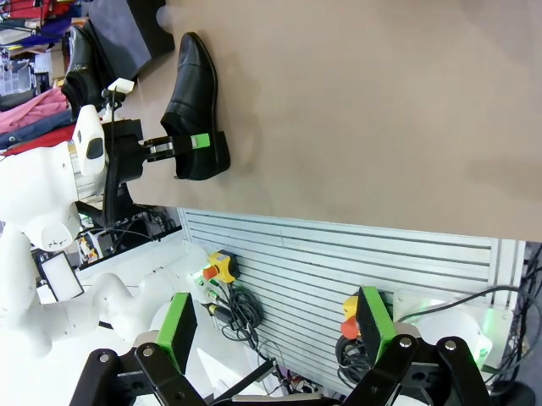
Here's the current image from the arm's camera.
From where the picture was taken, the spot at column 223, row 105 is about 20.6 inches away.
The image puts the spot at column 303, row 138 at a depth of 16.8 inches.
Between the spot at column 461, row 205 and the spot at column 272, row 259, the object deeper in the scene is the spot at column 272, row 259.
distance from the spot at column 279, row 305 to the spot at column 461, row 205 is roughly 25.5 inches
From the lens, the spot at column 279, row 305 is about 33.6 inches away.
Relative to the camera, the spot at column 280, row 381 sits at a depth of 33.4 inches.
